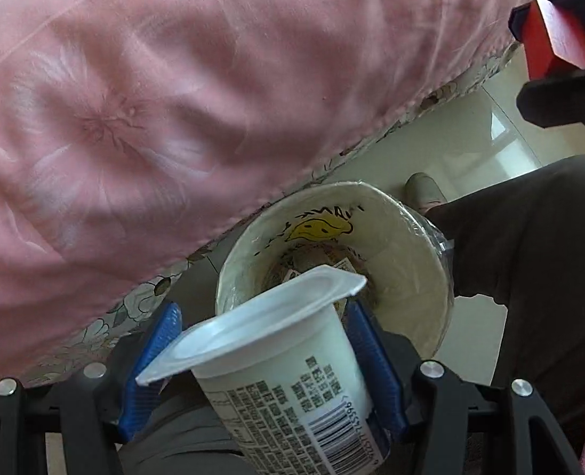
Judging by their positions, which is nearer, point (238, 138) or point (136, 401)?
point (136, 401)

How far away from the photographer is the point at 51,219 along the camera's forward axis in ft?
0.431

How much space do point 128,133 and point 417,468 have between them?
161 mm

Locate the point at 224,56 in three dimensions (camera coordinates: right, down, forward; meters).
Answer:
(-0.031, -0.085, 0.134)

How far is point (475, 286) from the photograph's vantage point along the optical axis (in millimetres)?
365

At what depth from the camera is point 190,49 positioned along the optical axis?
0.125m

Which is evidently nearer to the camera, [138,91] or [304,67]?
[138,91]

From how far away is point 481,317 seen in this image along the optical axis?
62.6 centimetres

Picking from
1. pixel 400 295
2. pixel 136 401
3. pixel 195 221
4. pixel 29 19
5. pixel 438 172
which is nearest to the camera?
pixel 136 401

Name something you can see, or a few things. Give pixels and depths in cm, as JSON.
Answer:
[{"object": "pink floral quilt", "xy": [157, 84], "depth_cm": 12.7}, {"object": "round cream waste bin", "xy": [413, 255], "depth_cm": 37.5}, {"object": "pale tiled floor", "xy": [493, 137], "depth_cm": 67.0}, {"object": "white yogurt cup", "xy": [290, 399], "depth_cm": 7.3}]

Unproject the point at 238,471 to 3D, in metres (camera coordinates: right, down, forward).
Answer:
(-0.041, 0.195, 0.218)

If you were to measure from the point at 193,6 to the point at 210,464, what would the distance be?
12.55 inches

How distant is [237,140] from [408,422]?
153 millimetres

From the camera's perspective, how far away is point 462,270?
0.386 metres

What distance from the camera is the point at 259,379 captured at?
7.3cm

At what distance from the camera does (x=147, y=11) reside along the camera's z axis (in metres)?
0.110

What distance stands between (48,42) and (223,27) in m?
0.087

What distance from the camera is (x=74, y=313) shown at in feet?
0.627
